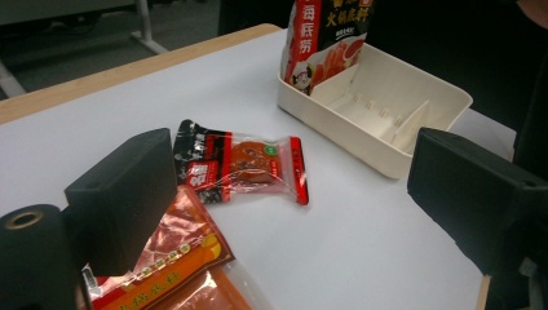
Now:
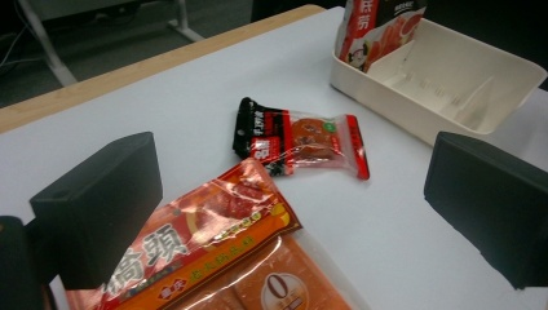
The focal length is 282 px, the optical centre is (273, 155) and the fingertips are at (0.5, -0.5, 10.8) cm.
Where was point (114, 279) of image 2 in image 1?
out of view
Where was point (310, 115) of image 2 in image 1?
[253, 138]
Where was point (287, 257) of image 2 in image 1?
[212, 295]
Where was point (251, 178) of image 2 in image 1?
[183, 207]
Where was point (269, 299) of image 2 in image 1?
out of view
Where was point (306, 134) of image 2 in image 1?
[246, 159]
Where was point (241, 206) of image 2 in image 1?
[169, 237]
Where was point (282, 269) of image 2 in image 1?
[204, 309]
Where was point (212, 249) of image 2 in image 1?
[131, 289]
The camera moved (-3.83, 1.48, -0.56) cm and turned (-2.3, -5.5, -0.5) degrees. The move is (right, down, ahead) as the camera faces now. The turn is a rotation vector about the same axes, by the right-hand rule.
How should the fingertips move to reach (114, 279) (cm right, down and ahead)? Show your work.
Match in image 1: out of view, so can't triangulate
Estimated depth: about 21.5 cm
Right of the camera: about -12.3 cm
Down from the camera: about 9.6 cm
From the fingertips = (right, down, depth) - fingertips = (-12.3, 9.6, 21.5) - (0.5, -0.5, 10.8) = (-12.8, 10.1, 10.7) cm
Between the fingers? no
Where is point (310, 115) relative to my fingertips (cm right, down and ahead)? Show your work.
Match in image 1: (253, 138)
Lens distortion: small
With the camera's turn undone = (253, 138) rotated by (2.3, 5.5, 0.5) degrees = (280, 127)
Shift in x = 280 - 310 = -30 px
Pixels from centre = 280 - 273 = 7 px
Depth = (focal length * move right - pixels from centre * move ahead) / shift = (282 * (-3.83) - 7 * (-0.56)) / (-30) = (-1080.06 - (-3.92)) / (-30) = -1076.14 / (-30) = 35.9 cm
Right of the camera = (x - centre x) * depth / focal length = (310 - 273) * 35.9 / 282 = 4.7 cm
Down from the camera = (y - centre y) * depth / focal length = (115 - 155) * 35.9 / 282 = -5.1 cm
From the fingertips = (right, down, depth) - fingertips = (4.7, -5.1, 35.9) - (0.5, -0.5, 10.8) = (4.2, -4.6, 25.1) cm
Between the fingers? no
